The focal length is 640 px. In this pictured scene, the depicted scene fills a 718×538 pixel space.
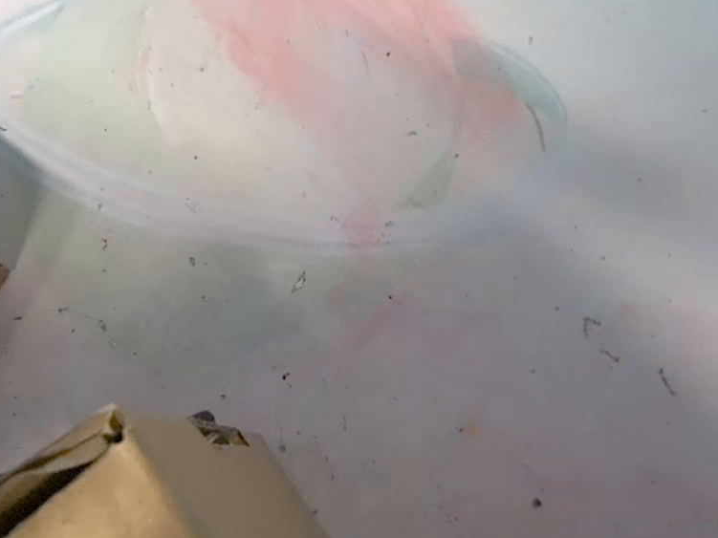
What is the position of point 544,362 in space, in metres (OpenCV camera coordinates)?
(0.066, 0.034, 0.251)

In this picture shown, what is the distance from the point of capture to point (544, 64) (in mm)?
270

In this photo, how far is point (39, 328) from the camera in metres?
0.271

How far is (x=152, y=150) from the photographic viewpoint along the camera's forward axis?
0.917 ft

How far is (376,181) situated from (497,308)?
0.066 metres

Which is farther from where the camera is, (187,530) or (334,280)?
(334,280)

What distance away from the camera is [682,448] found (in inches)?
9.57

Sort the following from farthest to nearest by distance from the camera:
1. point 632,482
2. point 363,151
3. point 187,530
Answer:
point 363,151 → point 632,482 → point 187,530

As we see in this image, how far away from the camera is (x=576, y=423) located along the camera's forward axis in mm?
247

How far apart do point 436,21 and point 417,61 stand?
17 millimetres

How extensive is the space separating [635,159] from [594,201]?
20mm

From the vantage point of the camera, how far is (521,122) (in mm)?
267

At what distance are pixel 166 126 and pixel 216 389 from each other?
11.0 centimetres

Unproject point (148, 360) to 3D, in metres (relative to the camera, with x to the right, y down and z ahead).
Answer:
(-0.090, 0.037, 0.264)

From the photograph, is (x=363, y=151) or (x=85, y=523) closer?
(x=85, y=523)

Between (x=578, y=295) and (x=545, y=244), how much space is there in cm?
2.1

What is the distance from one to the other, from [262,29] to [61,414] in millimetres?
180

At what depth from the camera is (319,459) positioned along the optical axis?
9.93 inches

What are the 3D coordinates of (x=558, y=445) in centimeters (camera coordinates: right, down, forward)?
(7.0, 6.1, 24.6)

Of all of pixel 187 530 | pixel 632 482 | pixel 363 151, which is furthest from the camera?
pixel 363 151

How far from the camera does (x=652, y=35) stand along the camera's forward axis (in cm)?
26.8

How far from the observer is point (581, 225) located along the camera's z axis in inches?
10.18

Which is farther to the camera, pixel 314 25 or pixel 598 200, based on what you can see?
pixel 314 25
